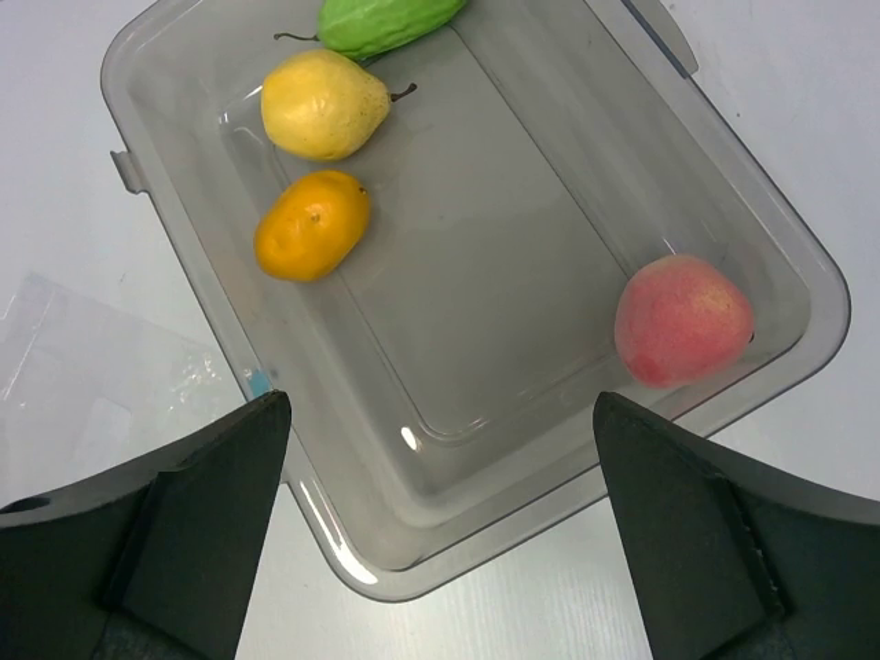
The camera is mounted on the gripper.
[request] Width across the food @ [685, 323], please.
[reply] 0.072 meters
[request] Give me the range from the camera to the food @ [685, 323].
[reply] 0.285 meters
